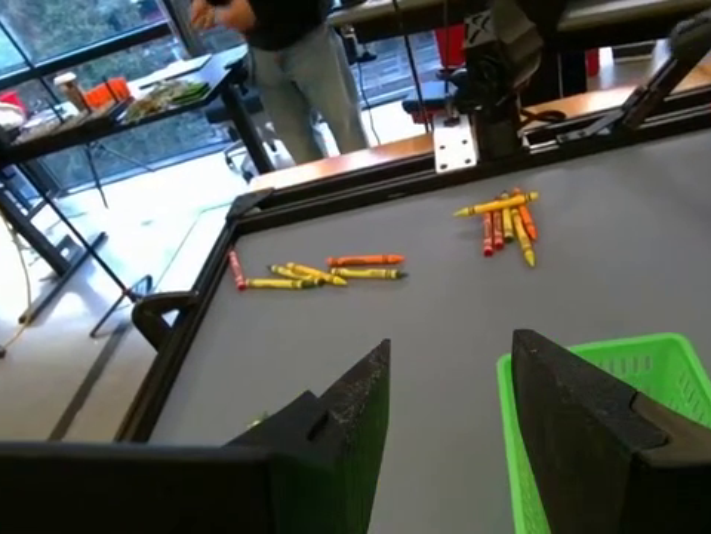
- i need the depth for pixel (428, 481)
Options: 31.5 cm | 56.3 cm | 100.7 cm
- 31.5 cm
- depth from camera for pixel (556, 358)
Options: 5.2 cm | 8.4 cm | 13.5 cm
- 8.4 cm
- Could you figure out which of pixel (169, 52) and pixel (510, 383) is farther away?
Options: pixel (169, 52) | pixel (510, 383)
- pixel (169, 52)
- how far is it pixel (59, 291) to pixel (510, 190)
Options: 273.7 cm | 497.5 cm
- 273.7 cm
